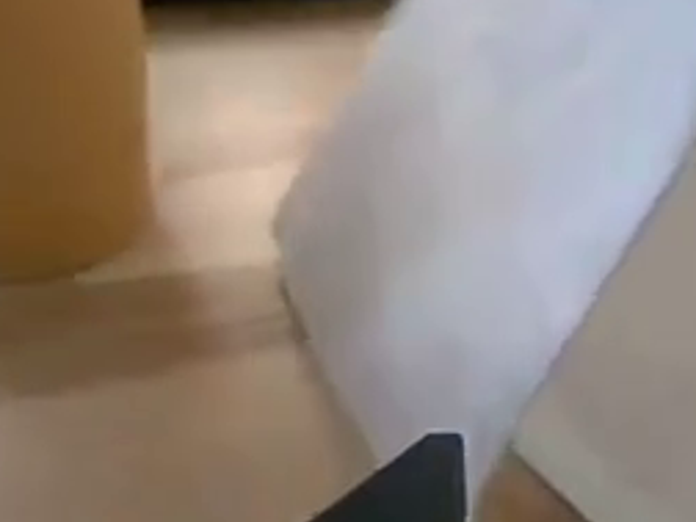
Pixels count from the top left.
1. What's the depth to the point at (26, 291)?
approximately 22.3 centimeters
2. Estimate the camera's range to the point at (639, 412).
approximately 19.5 centimeters
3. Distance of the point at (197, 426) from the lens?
approximately 19.8 centimeters
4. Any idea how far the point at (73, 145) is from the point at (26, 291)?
approximately 4.2 centimeters
